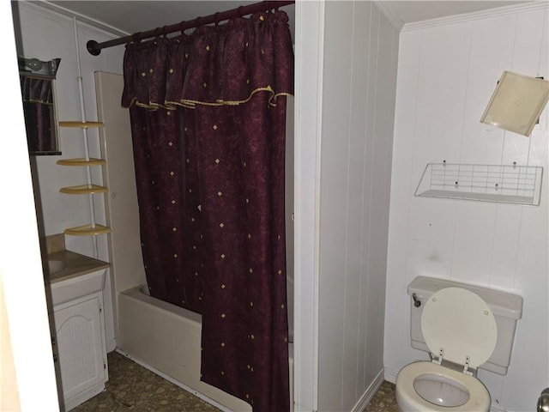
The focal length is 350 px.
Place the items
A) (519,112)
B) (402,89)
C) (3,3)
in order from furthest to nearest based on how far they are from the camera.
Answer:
1. (402,89)
2. (519,112)
3. (3,3)

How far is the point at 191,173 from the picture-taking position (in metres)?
2.24

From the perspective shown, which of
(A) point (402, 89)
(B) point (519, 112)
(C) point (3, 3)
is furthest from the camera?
(A) point (402, 89)

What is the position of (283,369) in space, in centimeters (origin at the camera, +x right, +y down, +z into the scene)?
(5, 85, 182)

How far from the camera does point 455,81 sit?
1.94m

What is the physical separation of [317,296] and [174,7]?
68.5 inches

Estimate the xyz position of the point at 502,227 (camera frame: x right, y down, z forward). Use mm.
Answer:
(1234, 114, 1902)

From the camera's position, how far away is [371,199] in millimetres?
1938

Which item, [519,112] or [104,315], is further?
[104,315]

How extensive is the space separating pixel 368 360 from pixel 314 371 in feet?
2.36

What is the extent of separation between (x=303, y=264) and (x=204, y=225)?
0.72 meters

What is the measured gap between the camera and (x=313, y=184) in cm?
145

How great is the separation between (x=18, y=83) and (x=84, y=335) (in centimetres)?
206

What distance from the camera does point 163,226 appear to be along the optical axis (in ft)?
8.00

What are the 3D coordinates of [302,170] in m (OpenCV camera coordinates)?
(0.12, -0.15, 1.48)

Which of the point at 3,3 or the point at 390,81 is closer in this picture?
the point at 3,3

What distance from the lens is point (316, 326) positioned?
1544mm

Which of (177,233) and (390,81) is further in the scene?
(177,233)

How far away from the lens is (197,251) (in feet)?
7.49

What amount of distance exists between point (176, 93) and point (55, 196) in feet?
3.45

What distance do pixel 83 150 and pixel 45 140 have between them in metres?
0.25

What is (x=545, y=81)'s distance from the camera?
1.71m

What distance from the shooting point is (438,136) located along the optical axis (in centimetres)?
203
